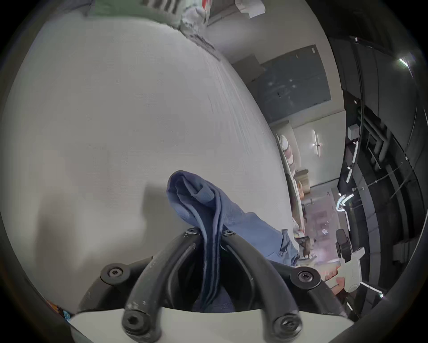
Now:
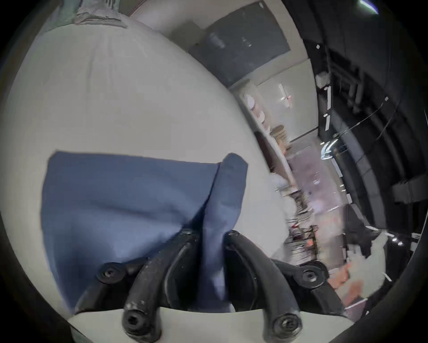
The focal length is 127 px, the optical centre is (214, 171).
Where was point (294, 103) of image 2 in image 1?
[323, 151]
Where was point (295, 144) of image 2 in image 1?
[314, 190]
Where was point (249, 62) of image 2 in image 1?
[292, 106]
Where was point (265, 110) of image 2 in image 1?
[295, 153]
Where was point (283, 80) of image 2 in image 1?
[318, 127]
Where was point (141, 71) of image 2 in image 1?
[248, 133]
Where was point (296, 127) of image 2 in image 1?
[319, 174]
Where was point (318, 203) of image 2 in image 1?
[320, 252]
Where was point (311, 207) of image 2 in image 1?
[314, 254]
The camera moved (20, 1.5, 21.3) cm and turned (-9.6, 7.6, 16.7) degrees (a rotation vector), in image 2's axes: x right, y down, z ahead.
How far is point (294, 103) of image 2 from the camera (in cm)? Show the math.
Match in image 1: (323, 151)
Lens distortion: too large to triangulate
Estimated depth ≈ 316.9 cm
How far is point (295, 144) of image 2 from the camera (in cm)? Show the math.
Match in image 1: (314, 190)
Lens distortion: too large to triangulate
Estimated depth ≈ 532.3 cm
